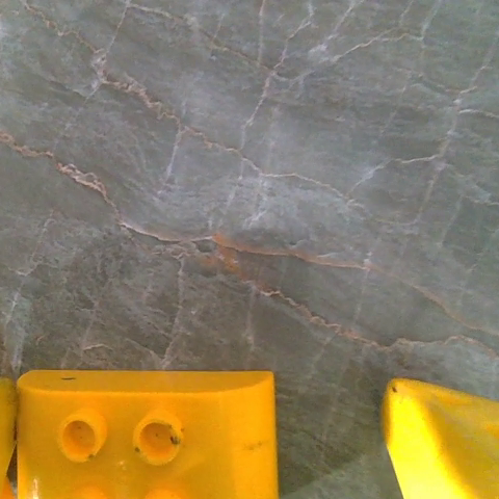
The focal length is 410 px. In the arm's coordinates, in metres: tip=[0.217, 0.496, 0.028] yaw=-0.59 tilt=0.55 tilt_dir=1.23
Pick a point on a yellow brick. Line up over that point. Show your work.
Yellow brick: pixel (145, 437)
Going straight down, the gripper lands at: (201, 398)
Error right in the image ≈ -0.010 m
Error up in the image ≈ -0.004 m
Image right, in the arm's axes = (cos(yaw), sin(yaw)) = (cos(-0.59), sin(-0.59)) = (0.831, -0.556)
Image up, in the arm's axes = (-sin(yaw), cos(yaw)) = (0.556, 0.831)
Move = error right * image right + error up * image up = -0.010 * (0.831, -0.556) + (-0.004) * (0.556, 0.831) = (-0.011, 0.002) m
Goal = tip + move = (0.217, 0.496) + (-0.011, 0.002) = (0.206, 0.498) m
Distance to move = sqrt((-0.011)^2 + 0.002^2) = 0.011 m
Lined up already (within 0.02 m)? 0.011 < 0.02, so yes
